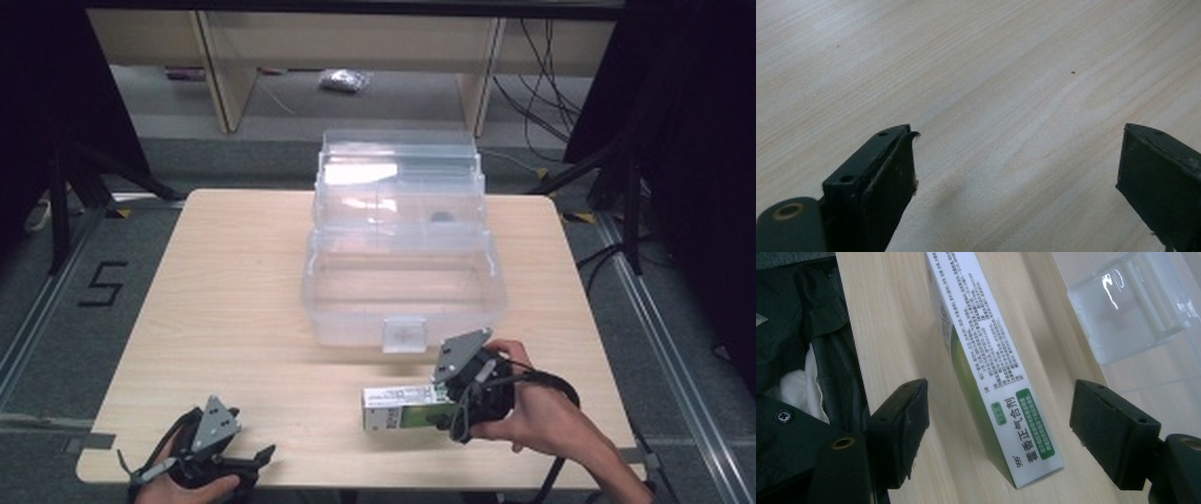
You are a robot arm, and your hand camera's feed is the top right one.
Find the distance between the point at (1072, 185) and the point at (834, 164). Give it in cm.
about 10.8 cm
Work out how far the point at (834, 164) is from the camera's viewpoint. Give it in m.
about 0.136 m
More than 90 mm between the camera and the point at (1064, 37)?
yep
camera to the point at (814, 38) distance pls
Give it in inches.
about 6.9 in
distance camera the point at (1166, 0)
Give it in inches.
about 6.5 in
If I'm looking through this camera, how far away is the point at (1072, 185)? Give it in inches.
about 4.8 in
